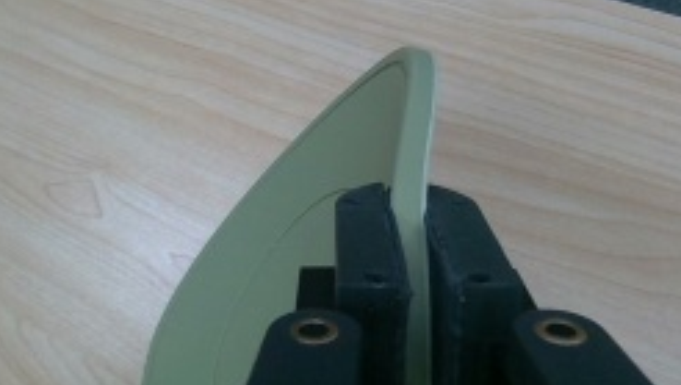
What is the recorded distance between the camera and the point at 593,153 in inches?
9.24

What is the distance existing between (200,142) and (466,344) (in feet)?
0.657

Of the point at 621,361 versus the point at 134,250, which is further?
the point at 134,250

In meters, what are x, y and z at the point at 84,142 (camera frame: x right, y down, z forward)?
(-0.112, -0.022, 0.265)

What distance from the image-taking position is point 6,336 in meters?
0.226

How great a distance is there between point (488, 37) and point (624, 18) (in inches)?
2.37

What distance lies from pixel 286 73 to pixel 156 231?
90 mm

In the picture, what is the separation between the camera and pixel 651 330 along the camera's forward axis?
0.660 ft

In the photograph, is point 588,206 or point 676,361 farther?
point 588,206

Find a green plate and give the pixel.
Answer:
[316, 239]

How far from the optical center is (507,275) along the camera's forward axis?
3.10 inches

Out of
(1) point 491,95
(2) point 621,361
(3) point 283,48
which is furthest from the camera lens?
(3) point 283,48

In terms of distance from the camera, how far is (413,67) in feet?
0.513

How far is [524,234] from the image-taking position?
22.2 cm

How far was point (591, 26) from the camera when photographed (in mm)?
264

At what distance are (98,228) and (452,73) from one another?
0.161m

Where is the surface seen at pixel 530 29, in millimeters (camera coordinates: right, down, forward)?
(84, -73, 267)

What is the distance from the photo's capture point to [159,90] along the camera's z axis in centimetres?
27.4
